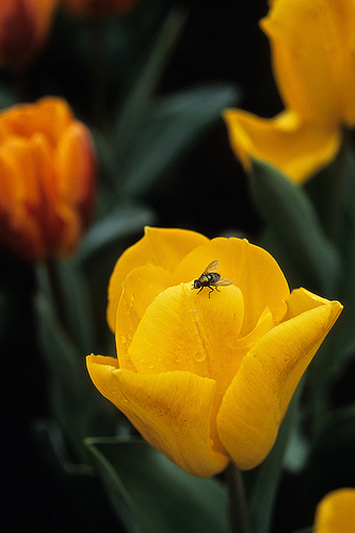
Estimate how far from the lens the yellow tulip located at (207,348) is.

30.1 cm

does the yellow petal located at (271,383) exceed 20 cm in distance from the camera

yep

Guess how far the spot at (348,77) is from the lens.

42.9 cm

